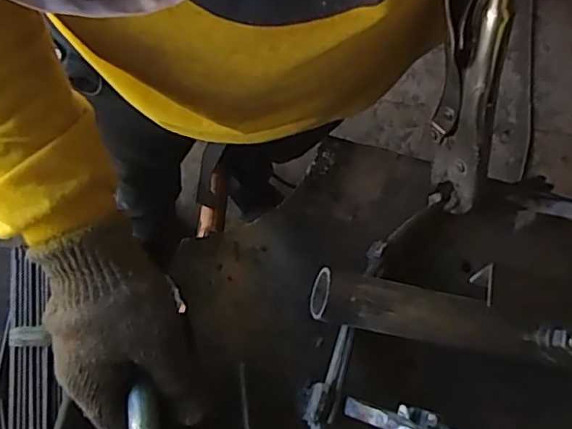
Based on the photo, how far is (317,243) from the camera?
1.320ft

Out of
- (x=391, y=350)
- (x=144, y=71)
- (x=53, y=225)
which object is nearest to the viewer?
(x=53, y=225)

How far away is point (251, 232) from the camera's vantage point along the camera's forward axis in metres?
0.395

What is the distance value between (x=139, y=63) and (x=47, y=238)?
0.117 meters

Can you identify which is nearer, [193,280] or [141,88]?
[193,280]

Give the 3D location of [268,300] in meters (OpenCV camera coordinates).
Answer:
(-0.012, 0.057, 0.389)

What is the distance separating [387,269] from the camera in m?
0.400

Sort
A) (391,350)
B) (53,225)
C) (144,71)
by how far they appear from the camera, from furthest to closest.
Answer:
(391,350)
(144,71)
(53,225)

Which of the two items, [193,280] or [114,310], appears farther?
[193,280]

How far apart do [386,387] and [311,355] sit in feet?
0.185

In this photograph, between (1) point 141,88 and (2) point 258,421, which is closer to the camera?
(2) point 258,421

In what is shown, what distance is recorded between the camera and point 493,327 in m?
0.372

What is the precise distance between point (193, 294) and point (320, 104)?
0.488 feet

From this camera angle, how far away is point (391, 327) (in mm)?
360

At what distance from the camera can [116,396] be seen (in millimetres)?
329

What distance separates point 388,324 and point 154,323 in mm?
141

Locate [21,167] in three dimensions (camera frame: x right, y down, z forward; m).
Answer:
(-0.143, -0.026, 0.304)

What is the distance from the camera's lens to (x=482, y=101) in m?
0.329

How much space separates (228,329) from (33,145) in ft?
0.542

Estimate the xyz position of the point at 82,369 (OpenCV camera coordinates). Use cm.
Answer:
(-11.6, 8.9, 32.3)

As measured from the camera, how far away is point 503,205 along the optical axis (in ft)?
1.426

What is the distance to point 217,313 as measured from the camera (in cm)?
37.7

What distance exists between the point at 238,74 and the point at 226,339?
0.548 feet
